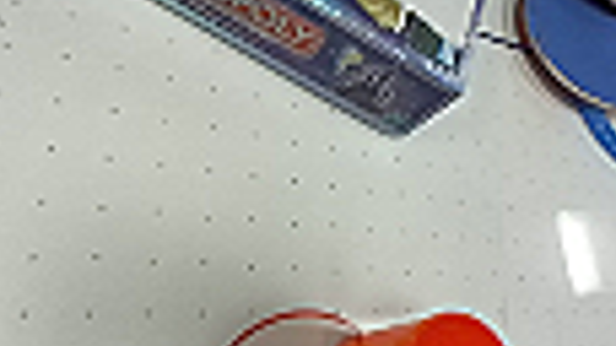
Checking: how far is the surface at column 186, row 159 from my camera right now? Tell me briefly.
Approximately 11.1 inches.
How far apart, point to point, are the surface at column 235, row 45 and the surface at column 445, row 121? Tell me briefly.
Roughly 6.6 inches in a straight line.
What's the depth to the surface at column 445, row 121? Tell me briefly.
About 14.6 inches.
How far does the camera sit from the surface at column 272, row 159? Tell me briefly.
11.9 inches.
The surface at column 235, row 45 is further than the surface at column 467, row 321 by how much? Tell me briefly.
Around 3.5 inches, I think.
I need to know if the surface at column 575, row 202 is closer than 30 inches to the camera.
yep
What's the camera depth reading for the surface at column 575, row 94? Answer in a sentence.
It's 17.5 inches away.
